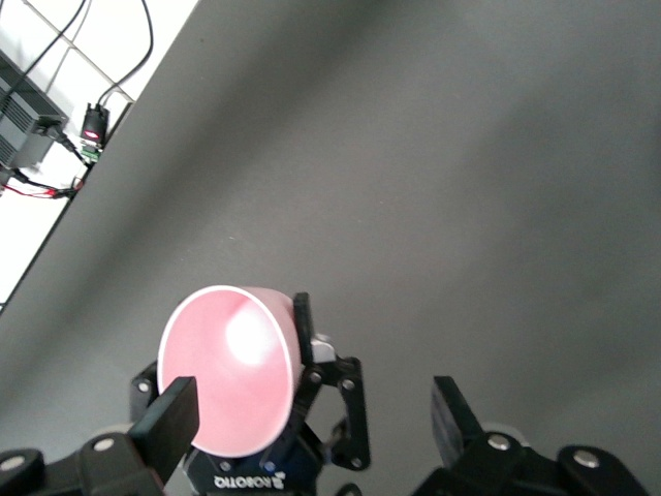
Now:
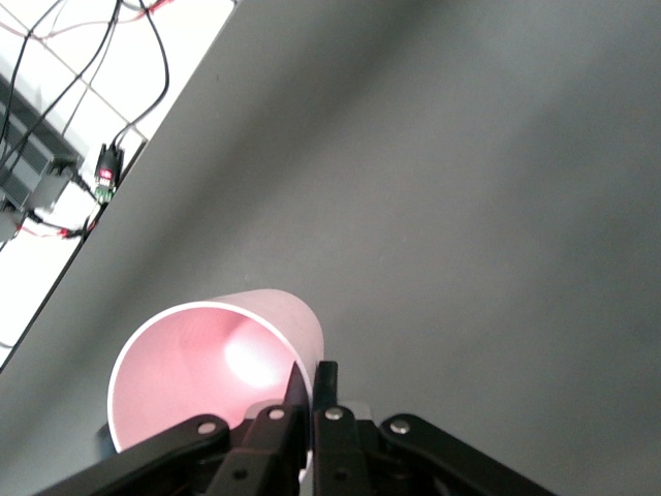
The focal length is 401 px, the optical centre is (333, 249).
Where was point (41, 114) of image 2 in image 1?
[24, 71]
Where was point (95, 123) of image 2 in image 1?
[79, 82]
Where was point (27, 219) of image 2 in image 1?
[13, 178]
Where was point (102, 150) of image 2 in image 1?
[88, 110]
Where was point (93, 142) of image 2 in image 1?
[78, 101]
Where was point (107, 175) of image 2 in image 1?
[93, 135]
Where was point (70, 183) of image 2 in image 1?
[56, 143]
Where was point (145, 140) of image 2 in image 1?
[130, 101]
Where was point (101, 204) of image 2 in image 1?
[88, 164]
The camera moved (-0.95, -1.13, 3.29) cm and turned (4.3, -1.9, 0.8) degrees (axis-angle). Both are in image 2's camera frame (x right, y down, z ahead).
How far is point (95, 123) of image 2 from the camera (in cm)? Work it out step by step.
Match in image 1: (79, 82)
Lens distortion: small
Without the rotation = (79, 82) rotated by (-4.3, 1.9, -0.8) degrees = (102, 122)
Disparity in x = 102 − 95 = 7 px, too small to triangulate
Depth ≈ 61.5 cm
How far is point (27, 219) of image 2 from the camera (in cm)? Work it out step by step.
Match in image 1: (13, 178)
Lens distortion: small
Without the rotation = (13, 178) rotated by (-4.3, 1.9, -0.8) degrees = (36, 214)
Disparity in x = 36 − 27 = 9 px, too small to triangulate
Depth ≈ 68.5 cm
